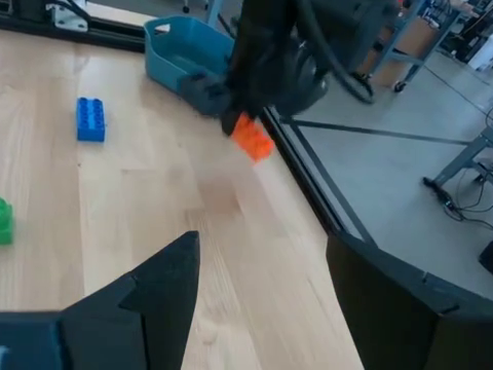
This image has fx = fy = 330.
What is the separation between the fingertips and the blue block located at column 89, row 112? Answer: 37.7 centimeters.
